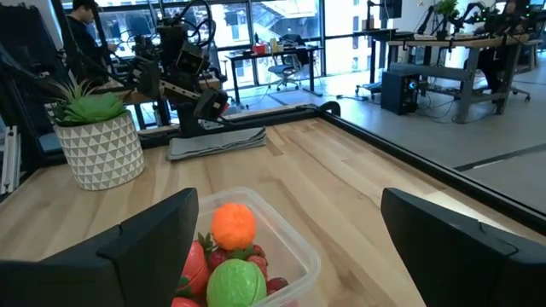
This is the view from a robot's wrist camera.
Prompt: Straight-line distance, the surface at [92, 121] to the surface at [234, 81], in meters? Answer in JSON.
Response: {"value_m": 4.027}

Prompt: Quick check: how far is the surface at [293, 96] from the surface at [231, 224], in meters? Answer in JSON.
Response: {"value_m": 4.329}

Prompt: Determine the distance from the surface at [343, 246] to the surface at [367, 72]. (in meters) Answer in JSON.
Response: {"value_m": 5.203}

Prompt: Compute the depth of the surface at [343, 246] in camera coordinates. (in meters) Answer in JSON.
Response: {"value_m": 0.335}

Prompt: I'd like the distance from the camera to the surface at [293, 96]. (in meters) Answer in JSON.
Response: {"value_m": 4.495}

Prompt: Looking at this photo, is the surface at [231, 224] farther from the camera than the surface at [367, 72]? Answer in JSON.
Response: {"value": false}

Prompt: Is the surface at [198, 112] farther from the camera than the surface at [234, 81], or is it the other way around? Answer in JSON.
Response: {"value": "surface at [234, 81]"}

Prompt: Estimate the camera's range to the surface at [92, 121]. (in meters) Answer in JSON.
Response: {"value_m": 0.516}

